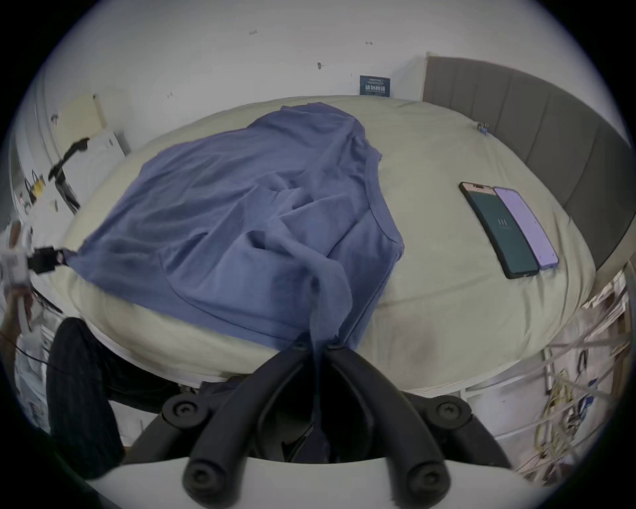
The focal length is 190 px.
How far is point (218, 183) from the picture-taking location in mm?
246

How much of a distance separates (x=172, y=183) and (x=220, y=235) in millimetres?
232

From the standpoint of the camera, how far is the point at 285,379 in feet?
0.21

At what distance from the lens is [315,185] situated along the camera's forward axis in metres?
0.21

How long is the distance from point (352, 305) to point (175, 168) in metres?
0.44

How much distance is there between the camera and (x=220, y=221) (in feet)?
0.60

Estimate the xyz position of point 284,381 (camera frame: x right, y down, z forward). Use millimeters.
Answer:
(-13, 50, 63)

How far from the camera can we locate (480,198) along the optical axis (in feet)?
0.65

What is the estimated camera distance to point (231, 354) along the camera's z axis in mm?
127

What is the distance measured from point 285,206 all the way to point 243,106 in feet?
3.32

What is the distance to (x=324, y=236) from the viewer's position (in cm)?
16.7

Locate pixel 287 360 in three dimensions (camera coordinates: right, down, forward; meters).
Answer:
(-0.014, 0.048, 0.076)

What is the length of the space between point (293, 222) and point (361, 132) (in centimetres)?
26.3

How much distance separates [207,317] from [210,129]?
67.4 centimetres

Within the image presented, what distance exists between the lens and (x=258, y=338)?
0.13m

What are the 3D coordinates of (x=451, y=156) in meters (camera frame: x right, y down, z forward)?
(0.254, -0.188, 0.268)

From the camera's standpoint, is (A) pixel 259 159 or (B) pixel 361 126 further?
(B) pixel 361 126

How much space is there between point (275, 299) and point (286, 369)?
6.8cm

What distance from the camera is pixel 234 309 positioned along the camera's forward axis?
0.14 m

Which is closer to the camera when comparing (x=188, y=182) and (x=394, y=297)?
(x=394, y=297)

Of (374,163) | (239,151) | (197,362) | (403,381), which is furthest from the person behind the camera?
(239,151)

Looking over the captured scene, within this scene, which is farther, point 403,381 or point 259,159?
point 259,159

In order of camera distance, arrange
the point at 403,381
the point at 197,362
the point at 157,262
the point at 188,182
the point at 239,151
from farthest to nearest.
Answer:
the point at 239,151 > the point at 188,182 > the point at 157,262 > the point at 197,362 > the point at 403,381
